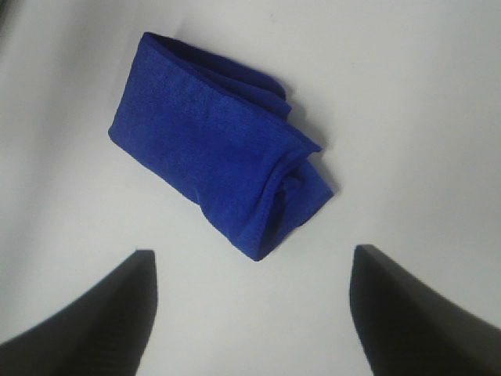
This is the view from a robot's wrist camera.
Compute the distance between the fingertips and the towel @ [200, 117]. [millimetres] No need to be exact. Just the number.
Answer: 192
